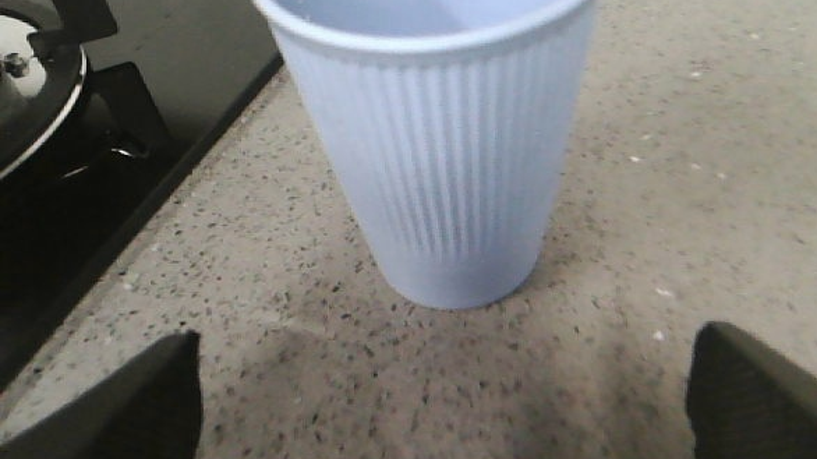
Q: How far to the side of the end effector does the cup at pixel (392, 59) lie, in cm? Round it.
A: 1 cm left
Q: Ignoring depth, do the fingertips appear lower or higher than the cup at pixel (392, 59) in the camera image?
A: lower
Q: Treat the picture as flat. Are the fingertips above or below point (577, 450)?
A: above
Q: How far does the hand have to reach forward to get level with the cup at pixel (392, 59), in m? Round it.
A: ~0.03 m
